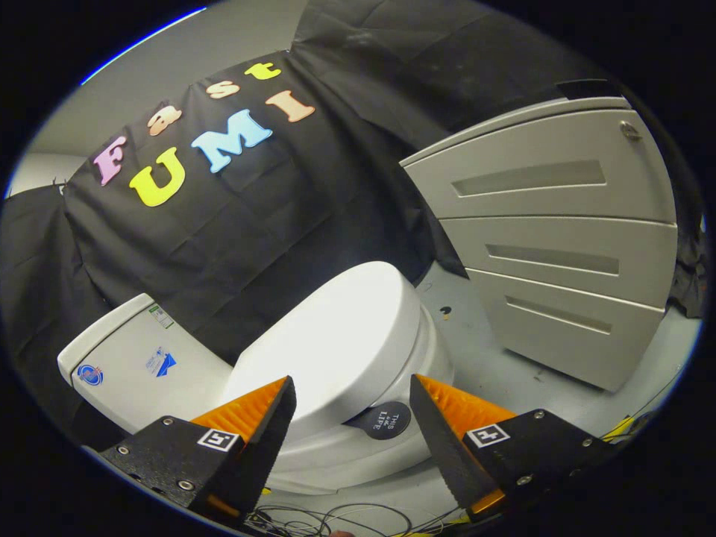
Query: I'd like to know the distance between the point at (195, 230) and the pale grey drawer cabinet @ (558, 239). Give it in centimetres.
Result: 121
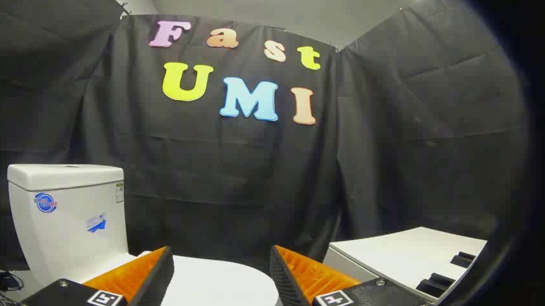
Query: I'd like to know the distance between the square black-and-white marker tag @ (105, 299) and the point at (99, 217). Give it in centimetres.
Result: 49
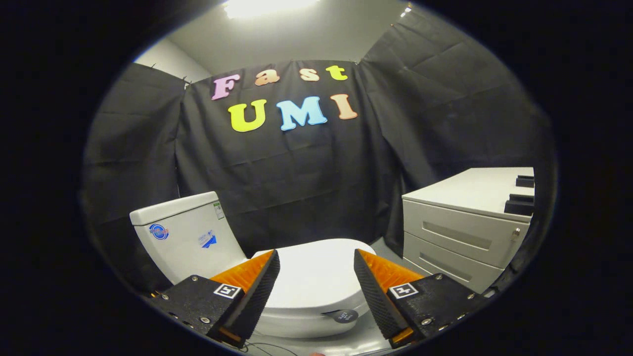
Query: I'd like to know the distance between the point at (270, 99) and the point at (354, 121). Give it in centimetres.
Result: 74
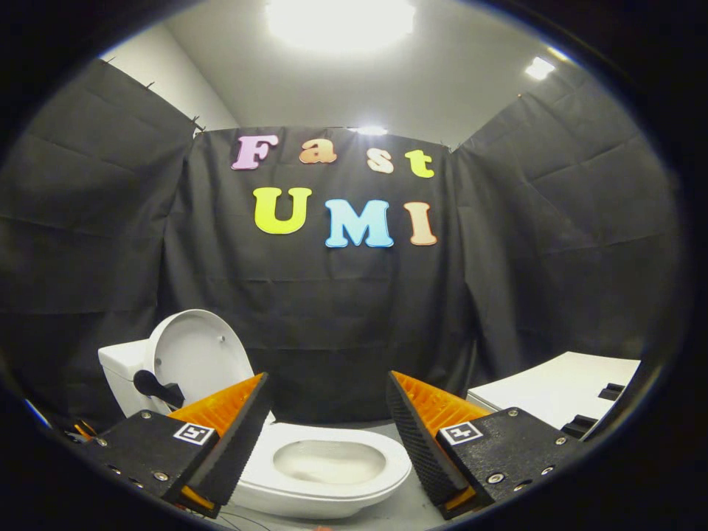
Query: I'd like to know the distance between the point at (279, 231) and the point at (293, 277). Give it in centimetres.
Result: 30
